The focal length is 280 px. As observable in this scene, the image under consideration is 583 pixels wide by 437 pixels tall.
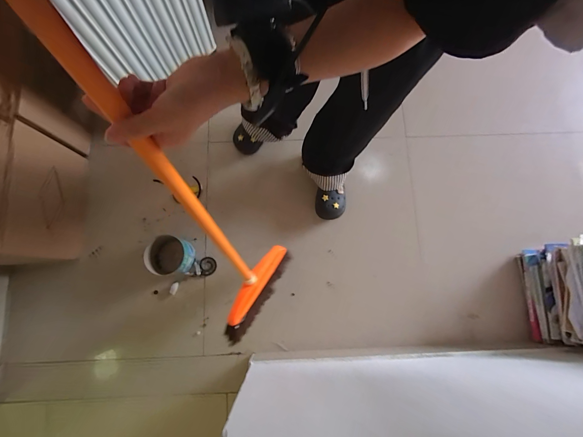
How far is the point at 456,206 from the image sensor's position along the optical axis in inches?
43.34

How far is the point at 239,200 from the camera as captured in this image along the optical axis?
1002 millimetres

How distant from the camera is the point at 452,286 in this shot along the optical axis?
1.011 metres

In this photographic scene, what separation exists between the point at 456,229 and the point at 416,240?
16.6 centimetres

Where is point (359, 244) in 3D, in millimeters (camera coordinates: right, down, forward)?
(269, 103, 1098)

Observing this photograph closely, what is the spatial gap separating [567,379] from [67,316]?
1483 mm

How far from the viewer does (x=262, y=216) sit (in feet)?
3.426

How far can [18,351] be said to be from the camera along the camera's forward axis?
870mm

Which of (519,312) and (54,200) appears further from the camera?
(519,312)

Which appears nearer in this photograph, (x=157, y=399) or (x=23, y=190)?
(x=23, y=190)

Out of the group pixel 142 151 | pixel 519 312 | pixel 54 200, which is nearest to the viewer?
pixel 142 151

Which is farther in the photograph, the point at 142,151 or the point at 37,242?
the point at 37,242

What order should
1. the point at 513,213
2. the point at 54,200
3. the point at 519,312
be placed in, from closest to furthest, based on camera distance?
the point at 54,200
the point at 519,312
the point at 513,213

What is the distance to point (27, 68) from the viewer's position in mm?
746

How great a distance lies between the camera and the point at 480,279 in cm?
101.7

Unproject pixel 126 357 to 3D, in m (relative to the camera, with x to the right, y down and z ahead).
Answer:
(-0.557, 0.473, 0.945)

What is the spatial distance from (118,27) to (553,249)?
4.346 feet

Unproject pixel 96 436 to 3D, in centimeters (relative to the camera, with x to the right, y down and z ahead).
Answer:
(-59.9, 67.1, 85.8)

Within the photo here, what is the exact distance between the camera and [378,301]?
1019 mm

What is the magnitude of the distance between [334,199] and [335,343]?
1.628 feet

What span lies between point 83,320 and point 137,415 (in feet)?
1.212

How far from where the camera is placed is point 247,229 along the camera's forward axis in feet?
3.328

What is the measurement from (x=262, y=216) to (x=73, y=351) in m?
0.769
